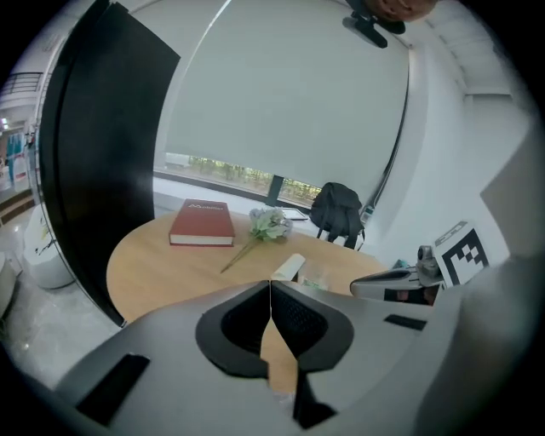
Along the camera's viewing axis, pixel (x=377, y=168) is 34 in out.
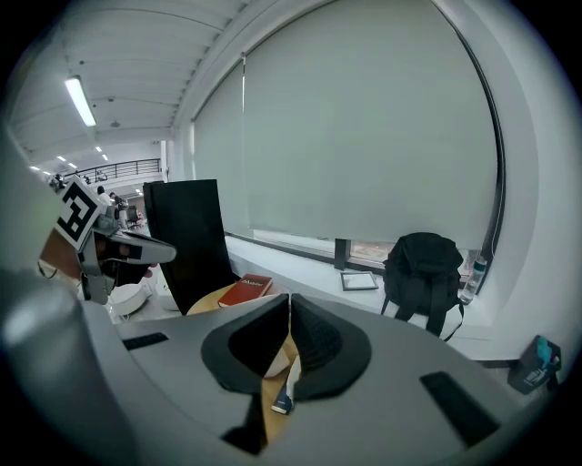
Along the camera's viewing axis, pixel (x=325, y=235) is 34 in out.
